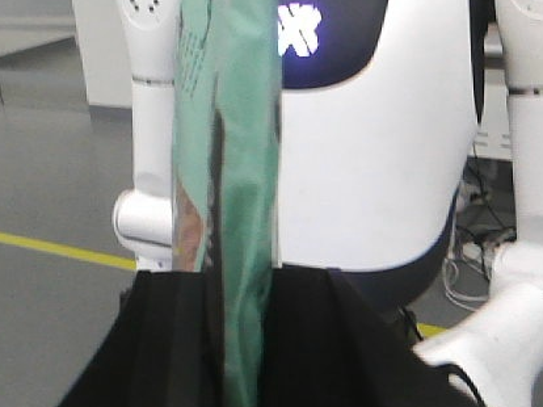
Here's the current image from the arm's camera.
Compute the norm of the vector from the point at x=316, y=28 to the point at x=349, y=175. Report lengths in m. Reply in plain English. It's about 0.14 meters.
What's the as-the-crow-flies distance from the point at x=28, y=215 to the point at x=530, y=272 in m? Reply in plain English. Straight line: 2.49 meters.
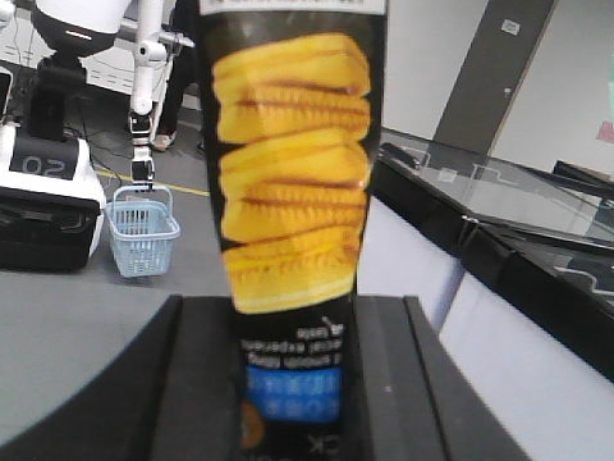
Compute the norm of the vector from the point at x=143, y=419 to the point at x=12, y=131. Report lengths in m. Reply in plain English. It's about 2.19 meters.
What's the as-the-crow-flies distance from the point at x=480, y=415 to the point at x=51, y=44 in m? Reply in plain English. Straight line: 2.10 meters.
